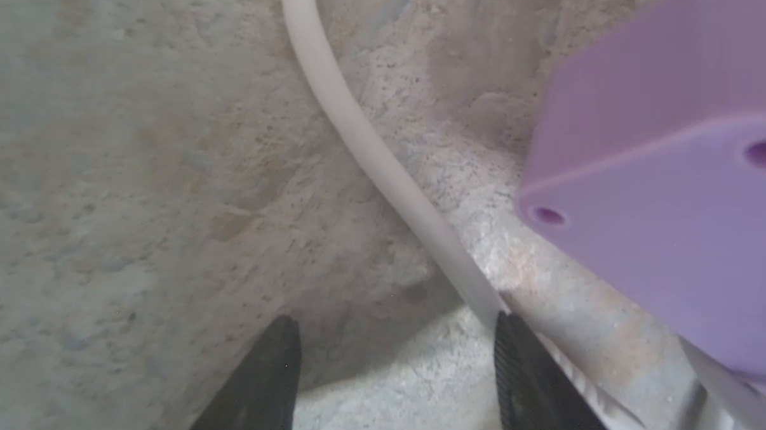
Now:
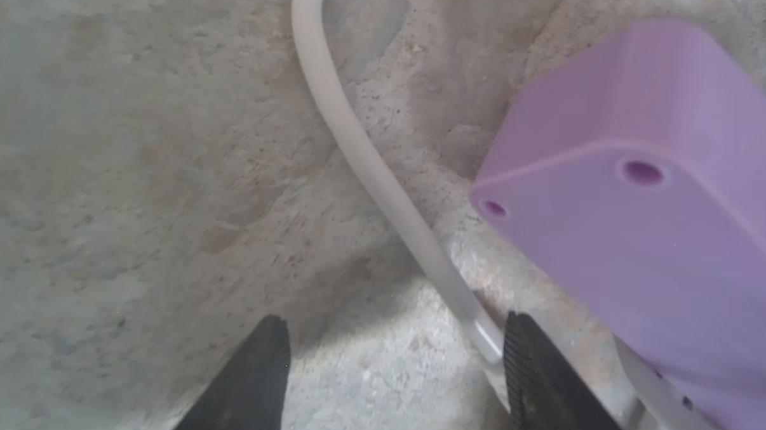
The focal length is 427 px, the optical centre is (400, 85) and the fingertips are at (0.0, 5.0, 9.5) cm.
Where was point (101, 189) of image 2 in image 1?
[101, 176]
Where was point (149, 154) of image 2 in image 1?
[149, 137]
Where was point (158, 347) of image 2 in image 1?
[172, 340]
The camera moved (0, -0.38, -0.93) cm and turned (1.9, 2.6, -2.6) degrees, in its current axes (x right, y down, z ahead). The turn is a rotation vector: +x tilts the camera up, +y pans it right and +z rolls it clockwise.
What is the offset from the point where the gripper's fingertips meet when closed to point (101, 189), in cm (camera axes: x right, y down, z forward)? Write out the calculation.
Same point in image 1: (101, 176)
Lens distortion: small
With the camera's turn undone = (101, 176) rotated by (-1.9, -2.6, 2.6) degrees = (64, 180)
Parallax in x = 64 - 101 = -37 px
Pixels from centre = 64 - 400 = -336 px
Depth = (focal length * move right - pixels from centre * move ahead) / parallax = (427 * 0 - (-336) * (-0.93)) / (-37) = (0 - 312.48) / (-37) = -312.48 / (-37) = 8.4 cm
Right of the camera ~ -5.9 cm
Down from the camera ~ 1.9 cm
From the fingertips = (right, down, depth) - fingertips = (-5.9, 1.9, 8.4) - (0.0, 5.0, 9.5) = (-5.9, -3.1, -1.1) cm
Between the fingers? no
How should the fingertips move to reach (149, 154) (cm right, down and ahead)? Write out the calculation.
Same point in image 1: (149, 137)
Lens distortion: small
With the camera's turn undone = (149, 137) rotated by (-1.9, -2.6, 2.6) degrees = (119, 141)
Parallax in x = 119 - 149 = -30 px
Pixels from centre = 119 - 400 = -281 px
Depth = (focal length * move right - pixels from centre * move ahead) / parallax = (427 * 0 - (-281) * (-0.93)) / (-30) = (0 - 261.33) / (-30) = -261.33 / (-30) = 8.7 cm
Right of the camera = (x - centre x) * depth / focal length = (149 - 400) * 8.7 / 427 = -5.1 cm
Down from the camera = (y - centre y) * depth / focal length = (154 - 85) * 8.7 / 427 = 1.4 cm
From the fingertips = (right, down, depth) - fingertips = (-5.1, 1.4, 8.7) - (0.0, 5.0, 9.5) = (-5.1, -3.6, -0.8) cm
Between the fingers? no
